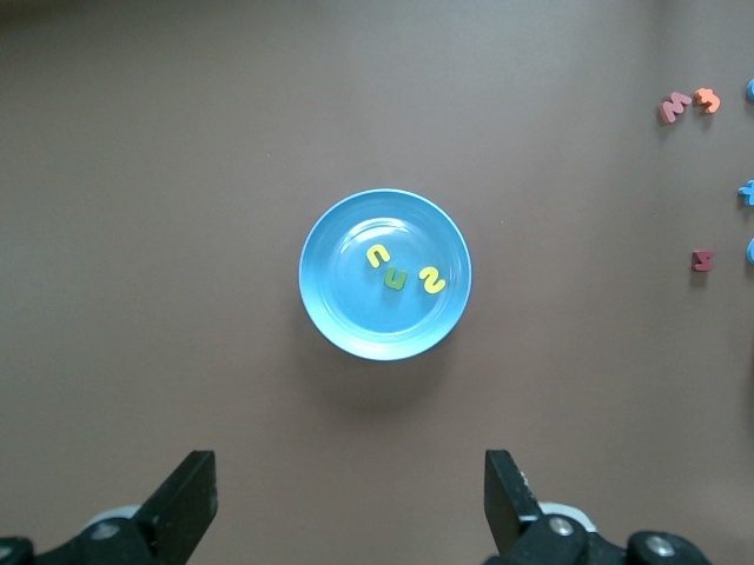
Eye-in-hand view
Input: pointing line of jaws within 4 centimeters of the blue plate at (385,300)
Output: yes
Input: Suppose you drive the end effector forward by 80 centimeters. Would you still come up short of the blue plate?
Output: no
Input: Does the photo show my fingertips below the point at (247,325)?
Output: yes
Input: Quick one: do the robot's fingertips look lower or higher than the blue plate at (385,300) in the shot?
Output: lower
